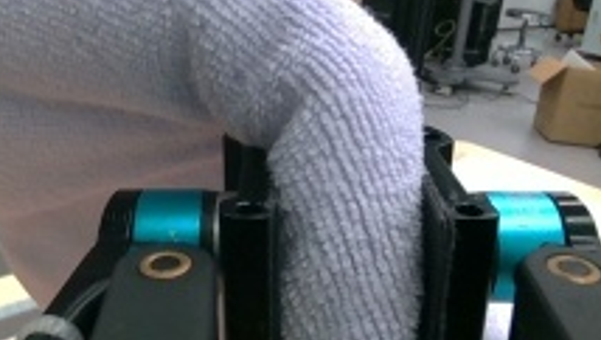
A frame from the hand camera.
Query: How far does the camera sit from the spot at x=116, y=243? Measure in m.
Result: Roughly 0.079 meters
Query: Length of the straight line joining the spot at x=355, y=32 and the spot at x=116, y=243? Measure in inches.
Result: Roughly 1.7 inches
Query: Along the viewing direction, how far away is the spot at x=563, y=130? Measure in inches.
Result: Roughly 117.1 inches
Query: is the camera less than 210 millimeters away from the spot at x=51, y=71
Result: Yes
